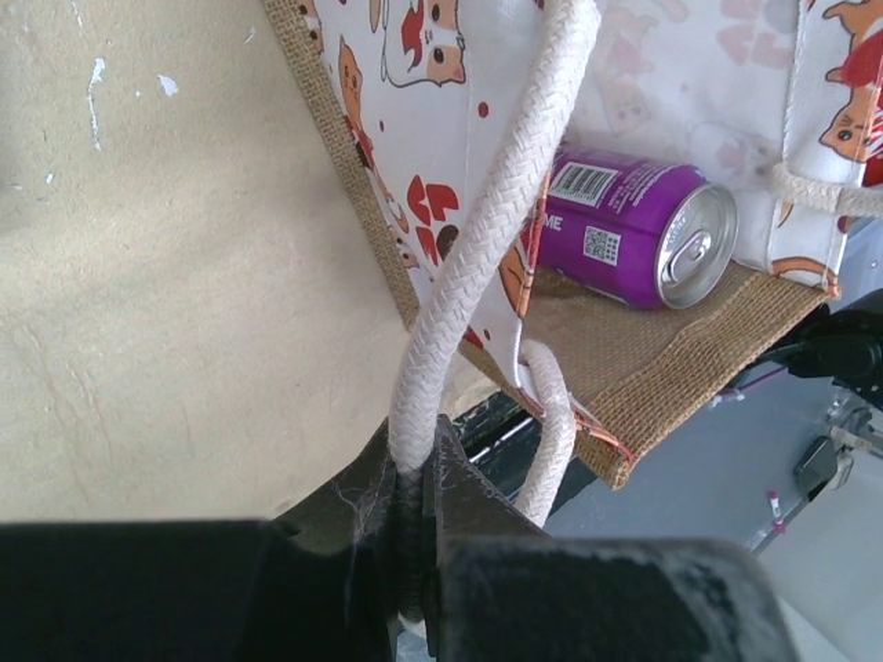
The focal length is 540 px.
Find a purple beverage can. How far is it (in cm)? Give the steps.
Pixel: (639, 228)
Edge pixels: (627, 304), (651, 159)
Size in the image = √((651 − 627)² + (304 − 159)²) = 147 px
True size ≈ 6.2 cm
Distance = focal length × true size / size in the image = 540 × 6.2 / 147 = 22.8 cm
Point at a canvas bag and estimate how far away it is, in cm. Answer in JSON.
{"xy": [424, 130], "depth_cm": 15.9}
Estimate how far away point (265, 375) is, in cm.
26.4
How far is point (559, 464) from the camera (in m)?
0.165
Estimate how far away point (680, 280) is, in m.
0.228
